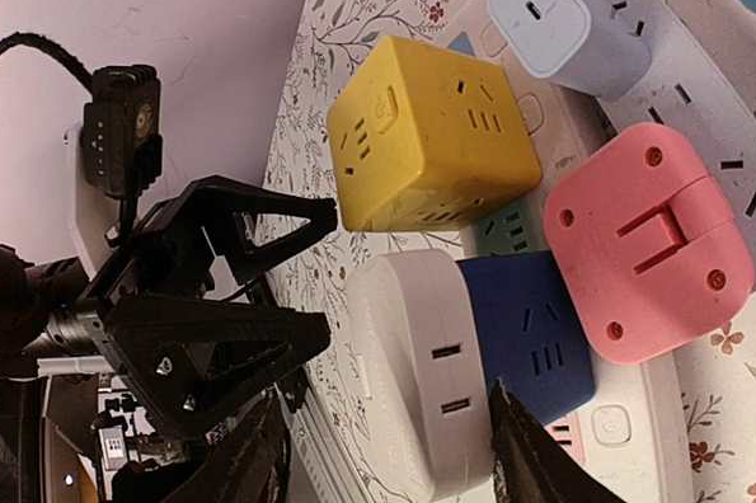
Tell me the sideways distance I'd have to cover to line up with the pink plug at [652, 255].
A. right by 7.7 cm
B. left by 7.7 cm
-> A
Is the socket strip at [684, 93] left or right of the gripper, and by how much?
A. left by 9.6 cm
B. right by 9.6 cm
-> B
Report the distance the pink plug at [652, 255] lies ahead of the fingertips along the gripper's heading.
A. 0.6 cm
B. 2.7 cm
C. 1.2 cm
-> B
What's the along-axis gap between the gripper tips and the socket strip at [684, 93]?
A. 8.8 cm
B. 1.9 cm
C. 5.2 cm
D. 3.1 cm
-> C
